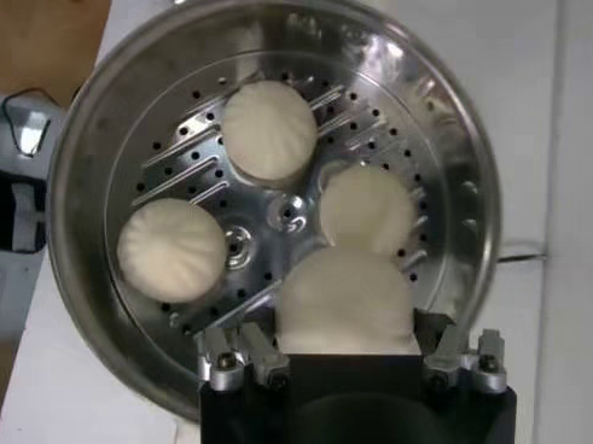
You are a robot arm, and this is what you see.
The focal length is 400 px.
Which is at less depth: pixel (579, 211) or pixel (115, 211)? pixel (115, 211)
Depth estimate for pixel (286, 338), please. 21.5 centimetres
Report the depth value at pixel (312, 204). 32.8 centimetres
between pixel (45, 262) and pixel (110, 174) which is further from camera pixel (45, 262)
